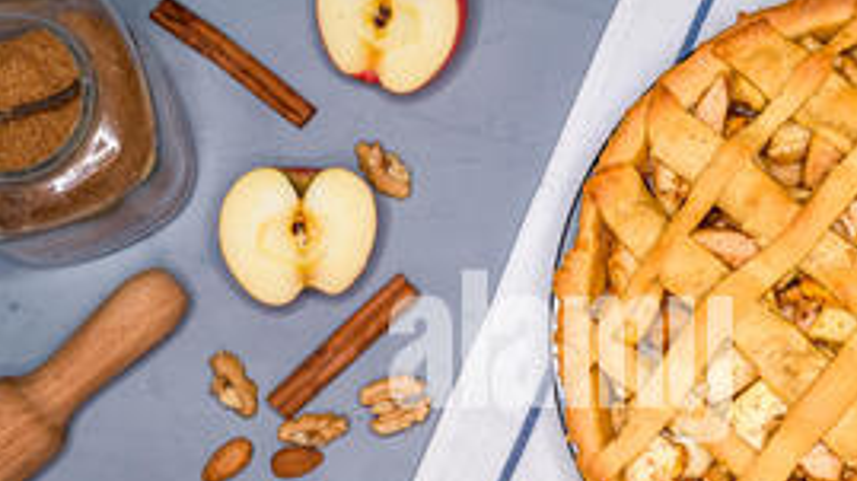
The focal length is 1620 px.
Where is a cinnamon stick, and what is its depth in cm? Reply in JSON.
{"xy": [234, 58], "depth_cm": 69.6}
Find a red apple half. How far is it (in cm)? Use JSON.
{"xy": [390, 14], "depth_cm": 67.8}
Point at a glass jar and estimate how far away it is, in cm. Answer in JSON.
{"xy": [93, 154], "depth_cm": 63.8}
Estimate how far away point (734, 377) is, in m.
0.60
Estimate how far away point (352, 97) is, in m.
0.70
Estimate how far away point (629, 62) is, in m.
0.69
